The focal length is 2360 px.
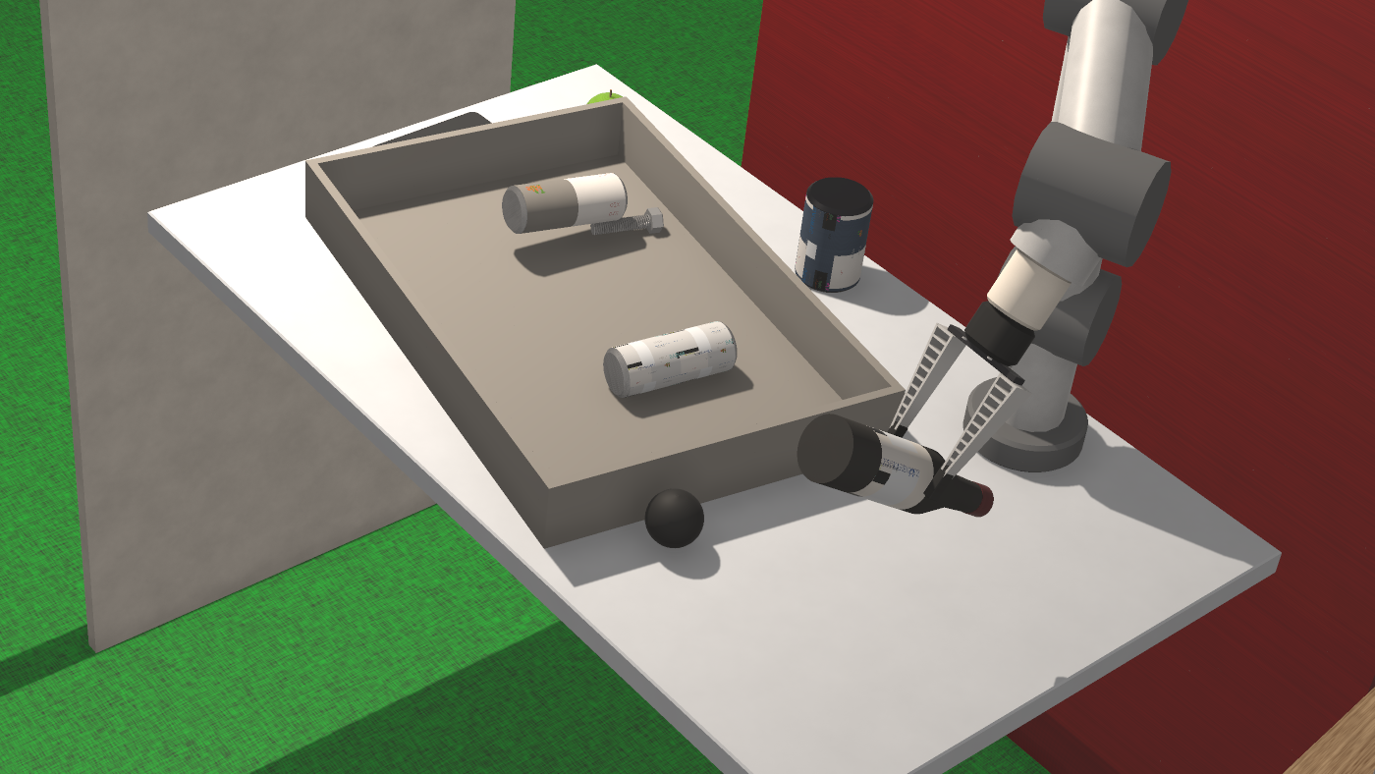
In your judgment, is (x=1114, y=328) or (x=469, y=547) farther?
(x=469, y=547)

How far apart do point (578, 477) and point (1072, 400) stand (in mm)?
560

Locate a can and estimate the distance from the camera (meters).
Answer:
[834,234], 2.574 meters

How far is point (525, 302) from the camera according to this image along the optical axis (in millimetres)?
2550

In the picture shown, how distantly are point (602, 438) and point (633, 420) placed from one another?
45 millimetres

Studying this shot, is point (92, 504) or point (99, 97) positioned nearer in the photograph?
point (99, 97)

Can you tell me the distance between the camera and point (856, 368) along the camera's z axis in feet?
7.967

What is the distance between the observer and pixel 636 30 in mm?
4725

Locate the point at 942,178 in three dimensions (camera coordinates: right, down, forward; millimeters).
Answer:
(322, -263, 2984)

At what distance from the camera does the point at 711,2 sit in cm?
484.9

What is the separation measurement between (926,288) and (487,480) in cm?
94.3

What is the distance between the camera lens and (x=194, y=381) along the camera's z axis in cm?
307.0

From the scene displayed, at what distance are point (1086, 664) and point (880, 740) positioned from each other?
9.11 inches

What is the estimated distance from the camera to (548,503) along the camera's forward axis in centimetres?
221.0

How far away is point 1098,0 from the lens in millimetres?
2072

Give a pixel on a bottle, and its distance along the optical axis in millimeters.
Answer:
(882, 468), 2000 millimeters

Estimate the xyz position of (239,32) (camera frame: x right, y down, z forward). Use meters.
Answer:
(-0.533, -0.421, 2.812)

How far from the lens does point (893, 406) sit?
237.9 centimetres

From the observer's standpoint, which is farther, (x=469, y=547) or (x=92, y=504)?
(x=469, y=547)
